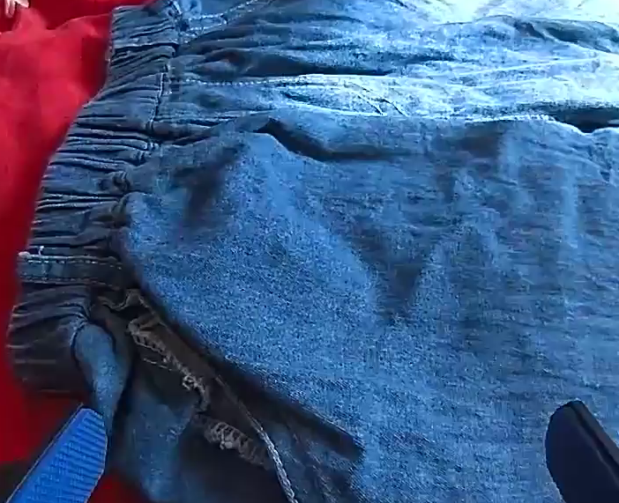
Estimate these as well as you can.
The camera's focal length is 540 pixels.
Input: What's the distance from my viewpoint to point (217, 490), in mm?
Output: ~131 mm
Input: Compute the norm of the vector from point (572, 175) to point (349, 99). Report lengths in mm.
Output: ~95 mm
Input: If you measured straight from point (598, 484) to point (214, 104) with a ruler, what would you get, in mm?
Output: ~176 mm
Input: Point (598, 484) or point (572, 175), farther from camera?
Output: point (572, 175)
